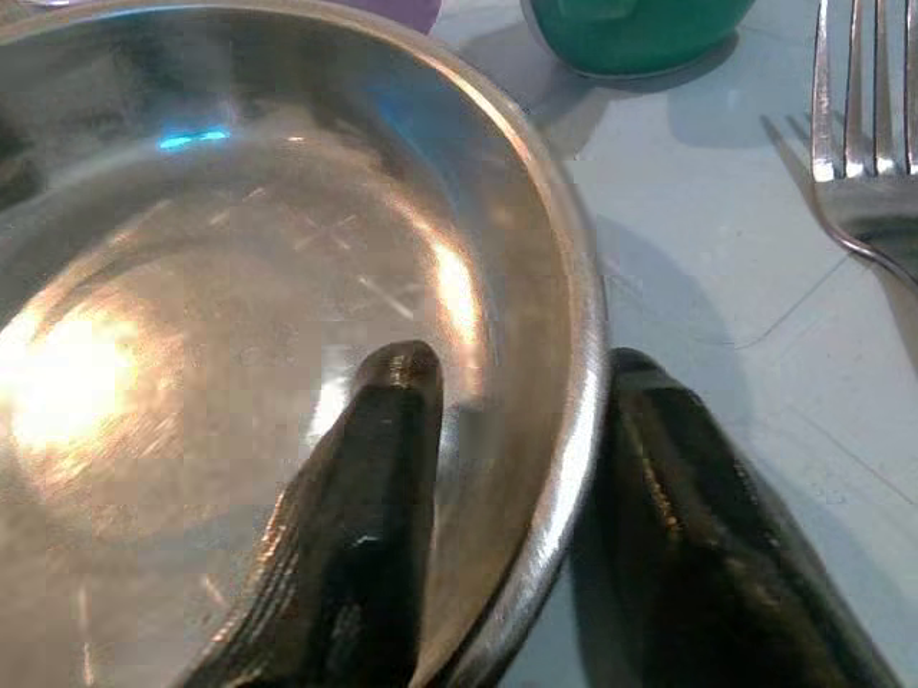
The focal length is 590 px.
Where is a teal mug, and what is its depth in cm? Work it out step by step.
Position in the image: (604, 36)
Endpoints: (541, 38), (726, 38)
Apparent span = 726 - 541 = 185 px
Real span ≈ 5.3 cm
Depth = focal length · real span / apparent span = 590 · 5.3 / 185 = 16.9 cm
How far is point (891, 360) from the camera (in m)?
0.103
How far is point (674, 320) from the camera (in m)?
0.120
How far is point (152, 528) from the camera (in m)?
0.110
